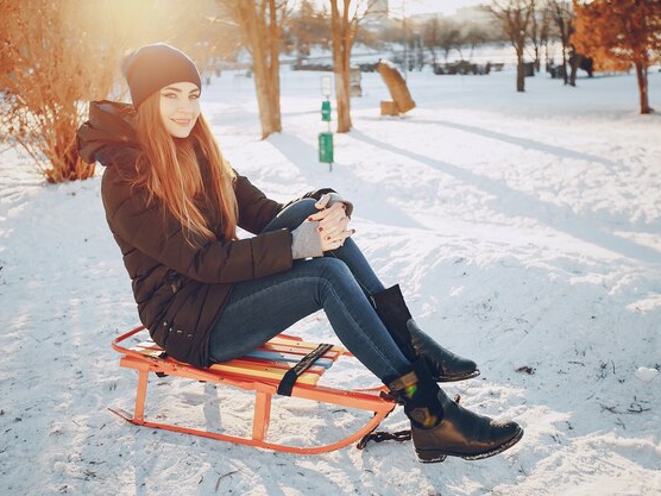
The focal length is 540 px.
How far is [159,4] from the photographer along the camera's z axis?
11825 millimetres

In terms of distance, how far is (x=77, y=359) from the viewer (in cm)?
354

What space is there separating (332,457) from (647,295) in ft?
8.93

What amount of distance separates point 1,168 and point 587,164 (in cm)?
982

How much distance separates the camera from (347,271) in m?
2.41

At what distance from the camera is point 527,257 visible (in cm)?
451

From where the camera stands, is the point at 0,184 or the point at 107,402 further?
the point at 0,184

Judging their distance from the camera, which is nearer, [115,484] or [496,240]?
[115,484]

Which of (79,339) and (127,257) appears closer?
(127,257)

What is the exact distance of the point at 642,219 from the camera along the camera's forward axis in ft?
22.1

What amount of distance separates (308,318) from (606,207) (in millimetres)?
4877

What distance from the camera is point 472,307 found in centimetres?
402

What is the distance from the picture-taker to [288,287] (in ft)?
7.79

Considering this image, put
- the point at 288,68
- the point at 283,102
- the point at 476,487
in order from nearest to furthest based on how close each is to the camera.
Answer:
1. the point at 476,487
2. the point at 283,102
3. the point at 288,68

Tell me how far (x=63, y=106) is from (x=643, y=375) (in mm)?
7911

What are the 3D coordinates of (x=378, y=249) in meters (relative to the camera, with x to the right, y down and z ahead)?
(0.45, 0.01, 5.07)

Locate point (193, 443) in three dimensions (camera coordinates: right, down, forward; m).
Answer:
(-0.68, 0.96, 2.63)

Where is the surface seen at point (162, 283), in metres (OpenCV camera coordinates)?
(-0.78, 0.17, 2.47)

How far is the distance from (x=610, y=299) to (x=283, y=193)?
531 cm

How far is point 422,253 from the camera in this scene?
15.8 feet

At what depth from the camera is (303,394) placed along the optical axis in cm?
241

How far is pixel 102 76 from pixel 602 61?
14.5m

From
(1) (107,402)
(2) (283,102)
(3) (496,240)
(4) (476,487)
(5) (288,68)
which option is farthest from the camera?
(5) (288,68)
